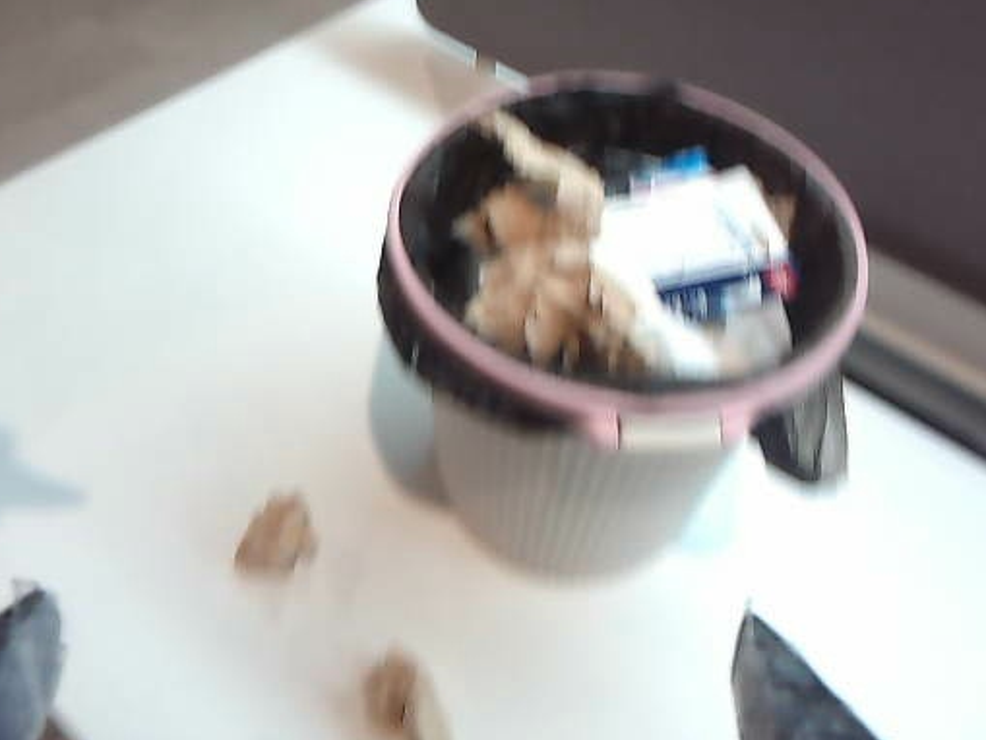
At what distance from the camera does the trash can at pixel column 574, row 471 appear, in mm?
About 455 mm.
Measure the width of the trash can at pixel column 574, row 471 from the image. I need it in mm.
About 244 mm.
